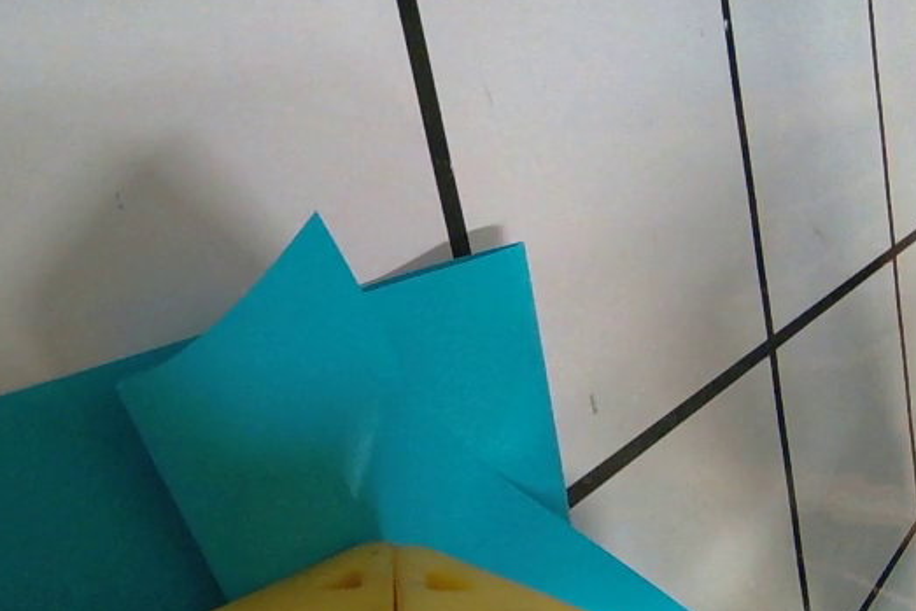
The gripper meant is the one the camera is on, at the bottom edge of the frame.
Alignment to the thin cyan-blue paper sheet at pixel column 6, row 543, two components please: lateral and vertical. I need it in cm. Answer in JSON. Count right and up as positive. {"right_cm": -3.8, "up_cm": 2.3}
Camera-to-thin cyan-blue paper sheet at pixel column 6, row 543 range (cm)? Answer in JSON. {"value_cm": 6.8}
